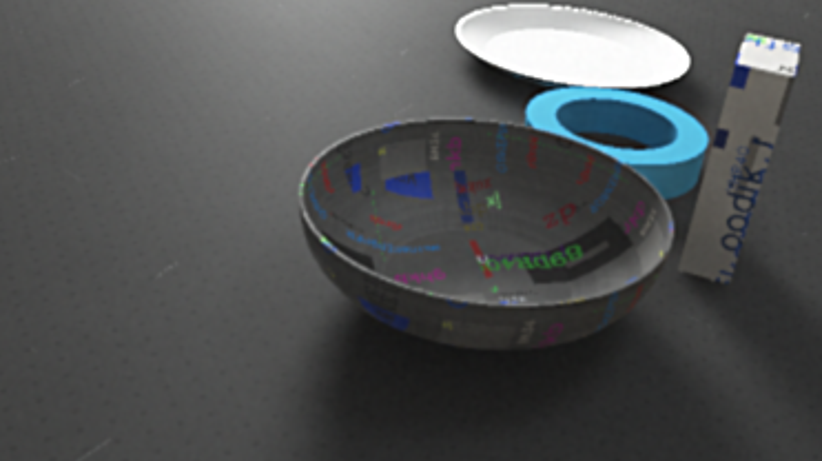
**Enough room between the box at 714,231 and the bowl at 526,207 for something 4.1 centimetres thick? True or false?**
False.

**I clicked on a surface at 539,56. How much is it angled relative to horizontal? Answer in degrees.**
0 degrees.

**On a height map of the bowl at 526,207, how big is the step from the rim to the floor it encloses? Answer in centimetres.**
4.5 centimetres.

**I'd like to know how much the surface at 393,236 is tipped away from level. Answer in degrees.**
25 degrees.

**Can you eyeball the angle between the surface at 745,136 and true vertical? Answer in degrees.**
0 degrees.

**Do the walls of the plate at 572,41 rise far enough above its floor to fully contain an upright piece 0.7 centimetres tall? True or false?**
True.

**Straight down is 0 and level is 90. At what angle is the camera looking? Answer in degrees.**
59 degrees.

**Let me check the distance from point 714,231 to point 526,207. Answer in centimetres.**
9.5 centimetres.

